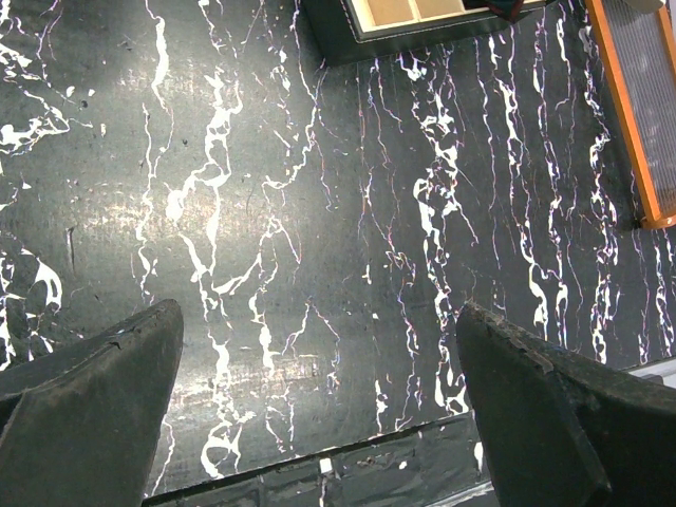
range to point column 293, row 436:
332 mm
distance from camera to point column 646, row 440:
63 mm
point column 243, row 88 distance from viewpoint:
335 mm
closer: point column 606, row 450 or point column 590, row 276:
Point column 606, row 450
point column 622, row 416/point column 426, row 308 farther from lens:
Point column 426, row 308
